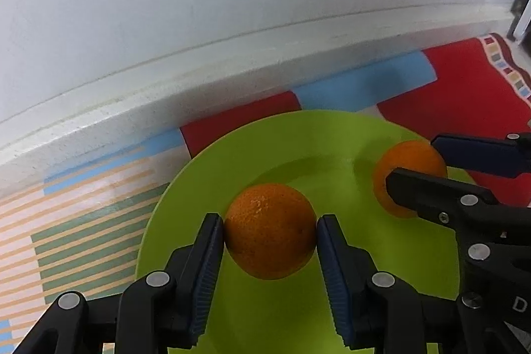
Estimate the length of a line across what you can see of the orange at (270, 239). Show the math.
True size ≈ 3.6 cm
Endpoints: (270, 183), (270, 278)
Size in the image = 278 - 183 = 95 px
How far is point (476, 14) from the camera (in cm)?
30.1
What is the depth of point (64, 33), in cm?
13.0
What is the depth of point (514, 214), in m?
0.075
